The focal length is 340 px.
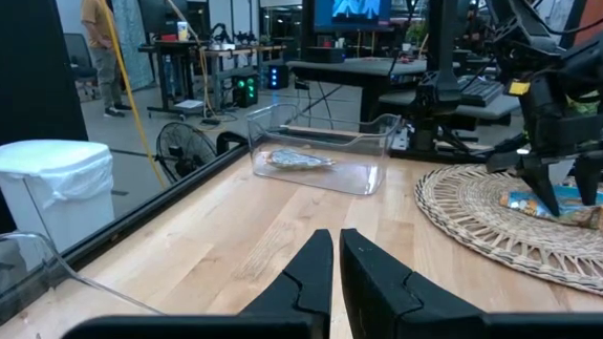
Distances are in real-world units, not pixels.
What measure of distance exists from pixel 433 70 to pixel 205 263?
557mm

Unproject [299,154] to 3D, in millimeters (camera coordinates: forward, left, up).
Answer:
(611, 4, 26)

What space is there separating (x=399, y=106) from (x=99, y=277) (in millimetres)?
974

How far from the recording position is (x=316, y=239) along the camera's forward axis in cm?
9.7

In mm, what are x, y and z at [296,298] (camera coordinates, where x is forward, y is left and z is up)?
(62, 1, -24)

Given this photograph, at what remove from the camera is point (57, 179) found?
131.7 centimetres

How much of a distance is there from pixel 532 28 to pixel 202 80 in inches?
163.28

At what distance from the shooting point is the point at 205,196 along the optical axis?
0.550 metres

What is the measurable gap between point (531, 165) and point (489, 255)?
0.532 feet

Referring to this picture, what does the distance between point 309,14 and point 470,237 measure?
3.363ft

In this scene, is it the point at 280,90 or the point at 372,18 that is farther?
the point at 280,90

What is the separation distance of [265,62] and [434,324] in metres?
5.090

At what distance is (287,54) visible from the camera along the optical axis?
4.967m

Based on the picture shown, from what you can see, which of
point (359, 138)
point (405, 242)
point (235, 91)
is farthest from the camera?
point (235, 91)

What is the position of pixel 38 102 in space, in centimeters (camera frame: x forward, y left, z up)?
(182.7, 142.4, 36.3)

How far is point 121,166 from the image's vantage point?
300.5cm

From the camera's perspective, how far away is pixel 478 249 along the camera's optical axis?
41.8cm

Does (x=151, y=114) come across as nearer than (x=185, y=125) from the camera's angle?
No

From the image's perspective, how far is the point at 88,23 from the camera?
3834mm

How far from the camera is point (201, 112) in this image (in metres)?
4.250

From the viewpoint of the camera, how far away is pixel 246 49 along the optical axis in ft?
14.521

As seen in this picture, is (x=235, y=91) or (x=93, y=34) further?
(x=235, y=91)

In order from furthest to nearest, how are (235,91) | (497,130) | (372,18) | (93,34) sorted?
(235,91), (93,34), (372,18), (497,130)
